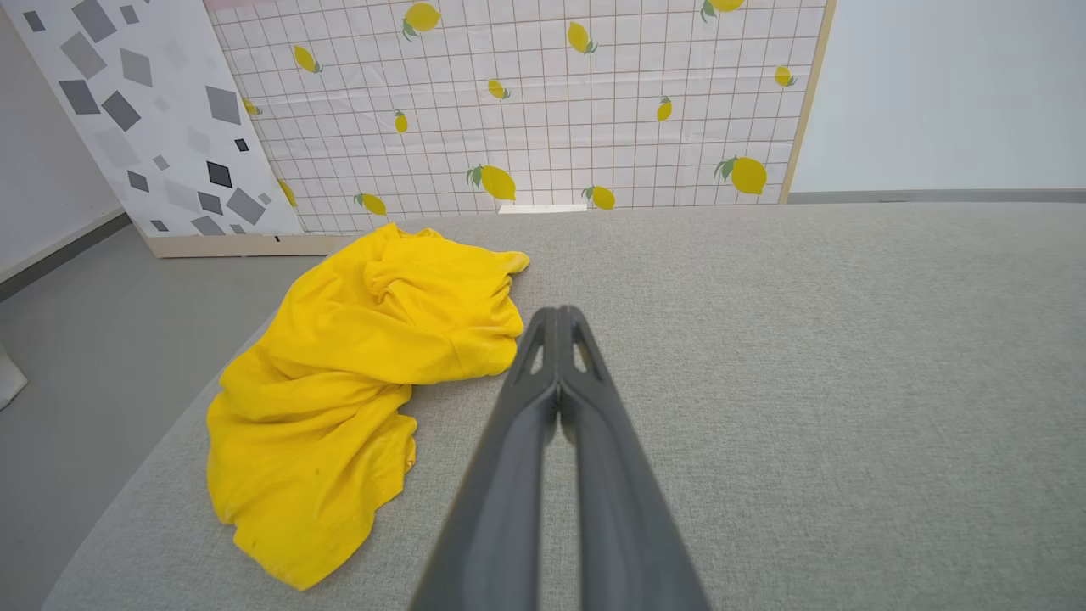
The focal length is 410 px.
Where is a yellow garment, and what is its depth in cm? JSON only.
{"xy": [303, 459], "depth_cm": 22.6}
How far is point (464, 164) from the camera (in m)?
0.98
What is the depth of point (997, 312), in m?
0.30
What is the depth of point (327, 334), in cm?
28.1
